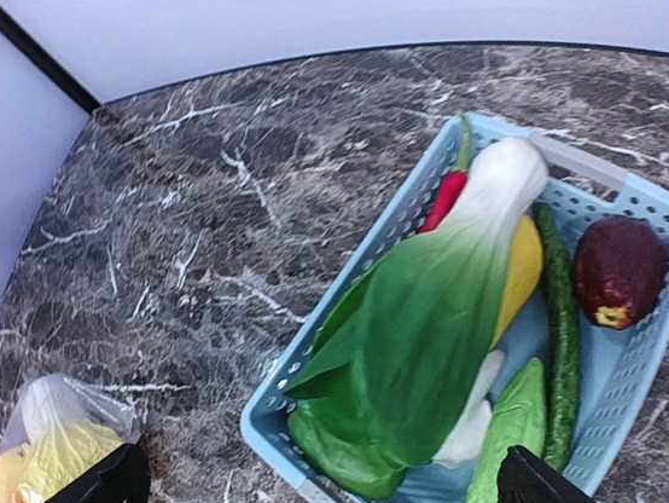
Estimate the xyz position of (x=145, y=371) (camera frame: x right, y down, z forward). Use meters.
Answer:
(-0.207, 0.131, 0.408)

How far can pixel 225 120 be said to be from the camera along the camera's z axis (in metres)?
0.551

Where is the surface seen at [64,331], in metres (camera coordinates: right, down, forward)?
(-0.378, 0.110, 0.488)

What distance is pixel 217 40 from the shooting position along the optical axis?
0.585 metres

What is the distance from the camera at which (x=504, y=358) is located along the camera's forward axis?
28.5 centimetres

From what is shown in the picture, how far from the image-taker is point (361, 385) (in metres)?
0.173

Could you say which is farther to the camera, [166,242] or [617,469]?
[166,242]

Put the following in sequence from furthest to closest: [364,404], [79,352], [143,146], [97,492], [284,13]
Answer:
[143,146] > [284,13] > [79,352] > [364,404] > [97,492]

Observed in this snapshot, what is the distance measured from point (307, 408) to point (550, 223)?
0.234 meters

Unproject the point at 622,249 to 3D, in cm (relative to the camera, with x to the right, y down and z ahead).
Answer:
(19.3, -0.3, 23.2)

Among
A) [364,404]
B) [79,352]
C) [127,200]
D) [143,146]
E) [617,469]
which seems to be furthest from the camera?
[143,146]

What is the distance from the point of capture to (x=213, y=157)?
0.521 m

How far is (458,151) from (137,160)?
0.501 meters

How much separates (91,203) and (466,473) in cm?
64.3

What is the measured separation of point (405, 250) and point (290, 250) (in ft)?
0.666

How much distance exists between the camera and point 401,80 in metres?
0.468

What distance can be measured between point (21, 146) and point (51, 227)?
0.221m

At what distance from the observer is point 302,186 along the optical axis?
0.444 meters

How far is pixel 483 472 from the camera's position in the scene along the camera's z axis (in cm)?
22.9

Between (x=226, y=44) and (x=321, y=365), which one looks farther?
(x=226, y=44)

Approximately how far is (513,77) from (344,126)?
206 millimetres

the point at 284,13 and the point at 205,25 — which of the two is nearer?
the point at 284,13

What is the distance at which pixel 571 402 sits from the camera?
238 millimetres
